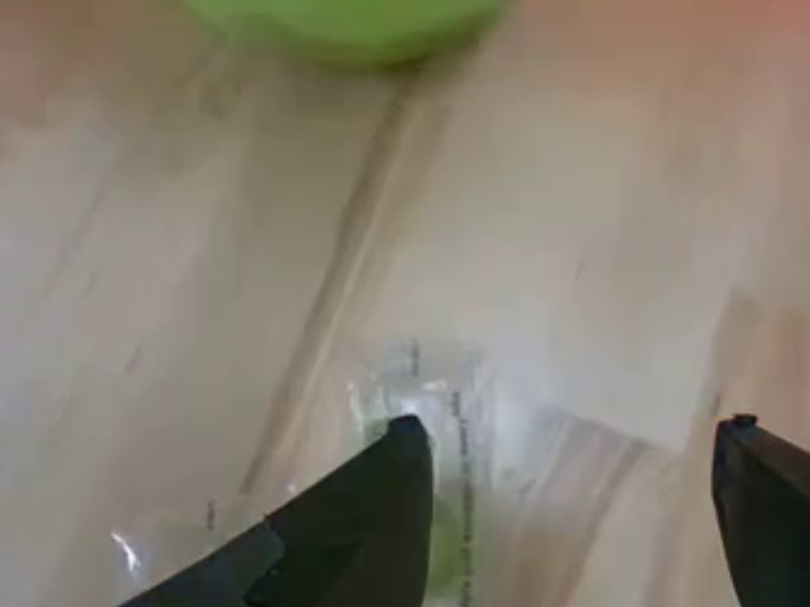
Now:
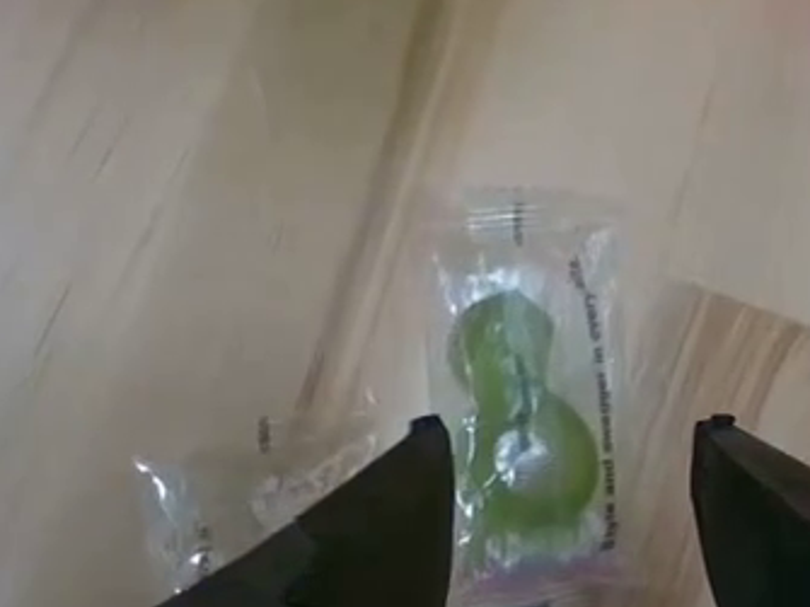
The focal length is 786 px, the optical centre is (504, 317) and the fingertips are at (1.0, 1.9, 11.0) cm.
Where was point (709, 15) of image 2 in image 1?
[589, 193]
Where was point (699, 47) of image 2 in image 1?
[578, 219]
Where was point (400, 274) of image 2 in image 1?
[322, 399]
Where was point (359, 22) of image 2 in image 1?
[305, 198]
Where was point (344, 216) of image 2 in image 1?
[282, 352]
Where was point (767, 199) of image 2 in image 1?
[624, 342]
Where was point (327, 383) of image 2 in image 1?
[263, 477]
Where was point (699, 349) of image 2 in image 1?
[558, 462]
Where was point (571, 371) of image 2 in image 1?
[445, 478]
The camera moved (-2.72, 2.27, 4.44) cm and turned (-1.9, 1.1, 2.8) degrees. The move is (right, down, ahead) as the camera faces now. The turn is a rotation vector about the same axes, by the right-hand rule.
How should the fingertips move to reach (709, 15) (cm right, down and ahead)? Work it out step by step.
In image 1: (589, 193)
Lens distortion: small
With the camera's turn undone = (589, 193) rotated by (1.9, -1.1, -2.8) degrees = (567, 163)
Parallax in y = 163 − 15 = 148 px
Pixels from centre = 163 − 317 = -154 px
Depth = (focal length × move down − pixels from centre × move ahead) ÷ parallax = (786 × 2.27 − (-154) × 4.44) ÷ 148 = (1784.22 − (-683.76)) ÷ 148 = 2467.98 ÷ 148 = 16.7 cm
Right of the camera = (x − centre x) × depth ÷ focal length = (709 − 504) × 16.7 ÷ 786 = 4.4 cm
Down from the camera = (y − centre y) × depth ÷ focal length = (15 − 317) × 16.7 ÷ 786 = -6.4 cm
Offset = (right, down, depth) − fingertips = (4.4, -6.4, 16.7) − (1.0, 1.9, 11.0) = (3.4, -8.3, 5.7) cm
Between the fingers? no
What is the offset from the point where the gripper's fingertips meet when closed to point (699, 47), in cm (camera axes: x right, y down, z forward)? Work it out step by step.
In image 1: (578, 219)
Lens distortion: small
With the camera's turn undone = (578, 219) rotated by (1.9, -1.1, -2.8) degrees = (558, 189)
Parallax in y = 189 − 47 = 142 px
Pixels from centre = 189 − 317 = -128 px
Depth = (focal length × move down − pixels from centre × move ahead) ÷ parallax = (786 × 2.27 − (-128) × 4.44) ÷ 142 = (1784.22 − (-568.32)) ÷ 142 = 2352.54 ÷ 142 = 16.6 cm
Right of the camera = (x − centre x) × depth ÷ focal length = (699 − 504) × 16.6 ÷ 786 = 4.1 cm
Down from the camera = (y − centre y) × depth ÷ focal length = (47 − 317) × 16.6 ÷ 786 = -5.7 cm
Offset = (right, down, depth) − fingertips = (4.1, -5.7, 16.6) − (1.0, 1.9, 11.0) = (3.1, -7.6, 5.6) cm
Between the fingers? no
